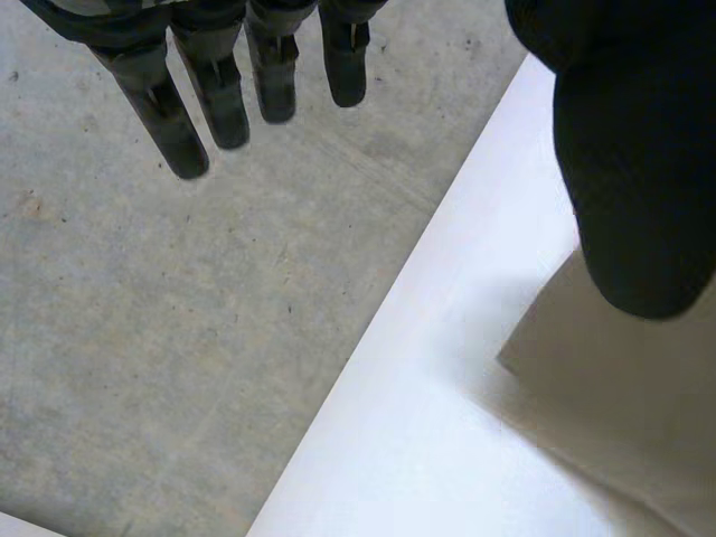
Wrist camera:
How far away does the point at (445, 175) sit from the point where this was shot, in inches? 22.9 in
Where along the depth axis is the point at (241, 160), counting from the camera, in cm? 52.8 cm
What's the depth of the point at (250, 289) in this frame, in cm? 54.3 cm
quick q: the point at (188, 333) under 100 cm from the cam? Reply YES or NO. YES
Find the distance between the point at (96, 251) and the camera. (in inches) 19.8 in
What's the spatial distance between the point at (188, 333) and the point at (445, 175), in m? 0.384 m
